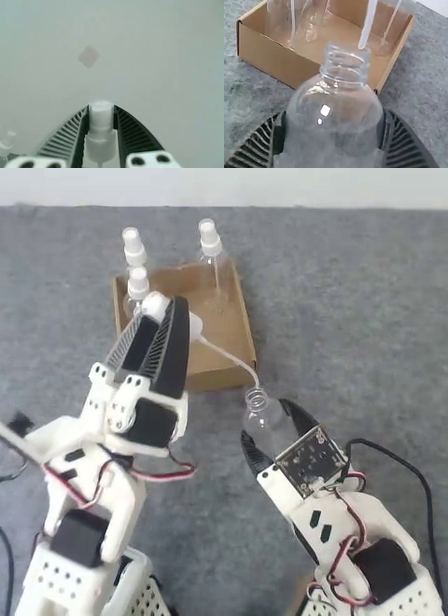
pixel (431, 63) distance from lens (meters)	0.354
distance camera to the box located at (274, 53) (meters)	0.255
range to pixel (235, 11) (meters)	0.337
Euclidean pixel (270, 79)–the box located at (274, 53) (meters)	0.039
